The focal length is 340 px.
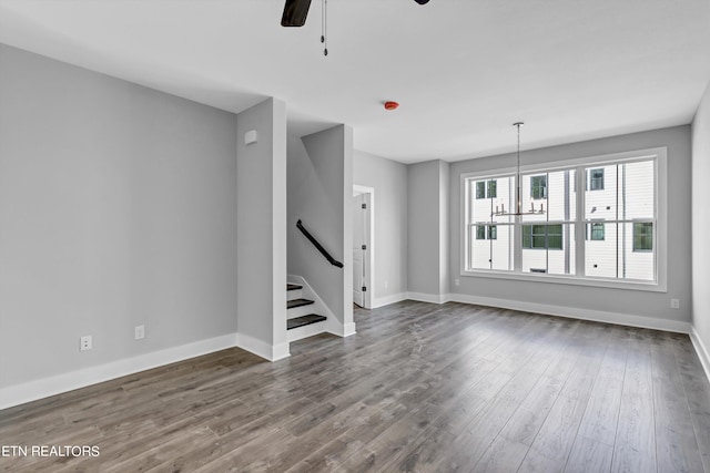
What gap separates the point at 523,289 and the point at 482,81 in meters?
3.87

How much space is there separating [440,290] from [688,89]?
424cm

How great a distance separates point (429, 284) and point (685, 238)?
3636 millimetres

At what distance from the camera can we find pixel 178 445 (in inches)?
80.5

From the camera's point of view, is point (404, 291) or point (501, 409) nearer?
point (501, 409)

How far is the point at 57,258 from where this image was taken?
2.72 m

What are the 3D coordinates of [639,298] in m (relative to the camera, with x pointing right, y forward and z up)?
(4.00, 4.71, -0.87)

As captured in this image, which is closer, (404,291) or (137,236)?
(137,236)

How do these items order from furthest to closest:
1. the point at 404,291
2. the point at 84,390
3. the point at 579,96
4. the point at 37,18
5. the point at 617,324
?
the point at 404,291
the point at 617,324
the point at 579,96
the point at 84,390
the point at 37,18

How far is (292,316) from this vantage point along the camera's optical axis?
449 centimetres

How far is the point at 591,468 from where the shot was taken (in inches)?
73.2

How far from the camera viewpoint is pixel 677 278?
4.45 meters

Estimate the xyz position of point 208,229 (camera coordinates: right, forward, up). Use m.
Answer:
(-1.62, 3.69, 0.07)

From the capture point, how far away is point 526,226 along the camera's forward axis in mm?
5797

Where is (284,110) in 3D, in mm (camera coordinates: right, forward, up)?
(-763, 3627, 1369)

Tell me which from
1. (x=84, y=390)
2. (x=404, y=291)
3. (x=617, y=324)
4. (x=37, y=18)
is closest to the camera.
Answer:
(x=37, y=18)

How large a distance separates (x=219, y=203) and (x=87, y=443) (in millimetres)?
2391

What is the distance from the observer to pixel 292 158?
16.7 feet

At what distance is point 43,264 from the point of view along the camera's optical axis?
2.66 meters

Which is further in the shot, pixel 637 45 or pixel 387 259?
pixel 387 259

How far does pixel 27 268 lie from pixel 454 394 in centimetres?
349

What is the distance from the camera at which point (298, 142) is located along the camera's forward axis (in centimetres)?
500

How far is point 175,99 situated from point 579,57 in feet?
12.3
